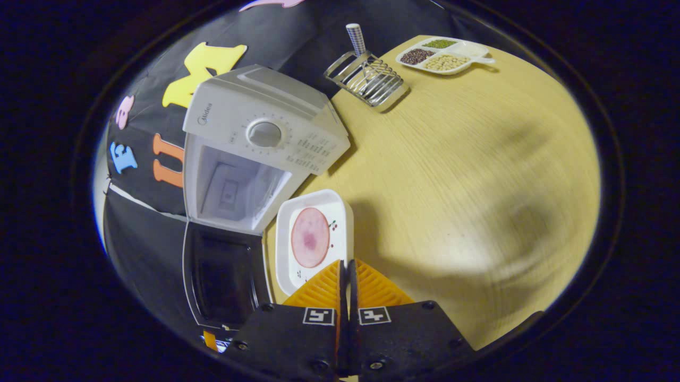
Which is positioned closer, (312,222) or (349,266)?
(349,266)

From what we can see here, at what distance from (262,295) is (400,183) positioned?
1.497 ft

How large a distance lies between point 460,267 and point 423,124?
0.173 meters

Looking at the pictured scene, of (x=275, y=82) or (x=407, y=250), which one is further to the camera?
(x=275, y=82)

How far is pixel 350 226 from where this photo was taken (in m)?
0.151

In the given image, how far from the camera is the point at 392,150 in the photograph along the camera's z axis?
196mm

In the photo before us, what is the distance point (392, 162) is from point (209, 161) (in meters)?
0.311

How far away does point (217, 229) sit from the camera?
0.367 metres

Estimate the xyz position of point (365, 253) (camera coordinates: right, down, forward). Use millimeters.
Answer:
(27, 76, 182)

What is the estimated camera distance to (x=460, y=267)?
0.336ft

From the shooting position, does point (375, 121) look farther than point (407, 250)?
Yes

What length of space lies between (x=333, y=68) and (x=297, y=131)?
0.543 ft

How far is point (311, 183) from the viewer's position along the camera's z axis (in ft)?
1.059

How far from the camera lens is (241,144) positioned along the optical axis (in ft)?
0.588

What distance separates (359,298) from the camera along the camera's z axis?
86mm

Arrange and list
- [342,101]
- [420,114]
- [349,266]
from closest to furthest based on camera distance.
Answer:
1. [349,266]
2. [420,114]
3. [342,101]

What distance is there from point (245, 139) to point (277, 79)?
0.573 feet

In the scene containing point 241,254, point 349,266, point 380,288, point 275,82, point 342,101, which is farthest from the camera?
point 241,254

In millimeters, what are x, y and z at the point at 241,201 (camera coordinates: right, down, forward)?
(-293, 23, 439)

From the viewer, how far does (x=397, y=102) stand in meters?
0.206

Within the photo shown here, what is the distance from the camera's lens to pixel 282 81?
0.239 m

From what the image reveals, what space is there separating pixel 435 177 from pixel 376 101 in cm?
15.2

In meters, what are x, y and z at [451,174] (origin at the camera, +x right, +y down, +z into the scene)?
(0.101, -0.021, 0.133)
